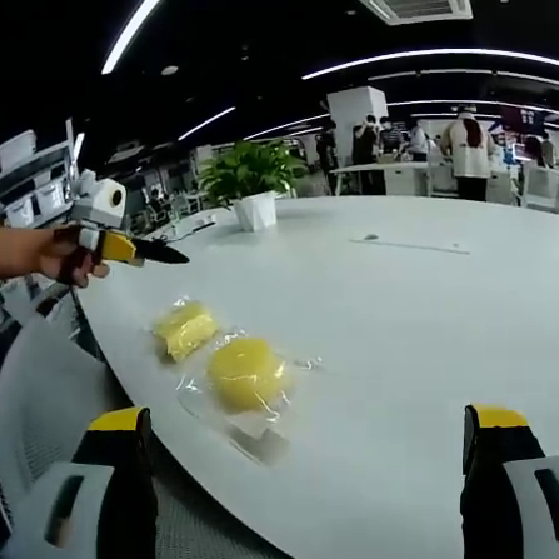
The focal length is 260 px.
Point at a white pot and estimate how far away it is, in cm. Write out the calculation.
Location: (254, 211)
Opposite edges: (238, 218), (274, 207)
Span in pixels = √((274 − 238)² + (218 − 207)²) = 38 px
Physical span ≈ 13.2 cm
Depth = focal length × physical span ÷ span in pixels = 260 × 13.2 ÷ 38 = 90.3 cm
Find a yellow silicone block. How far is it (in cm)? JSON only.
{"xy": [249, 378], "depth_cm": 24.0}
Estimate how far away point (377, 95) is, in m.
4.452
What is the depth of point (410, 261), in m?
0.481
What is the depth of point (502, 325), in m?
0.278
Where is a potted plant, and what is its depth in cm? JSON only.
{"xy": [244, 180], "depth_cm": 77.9}
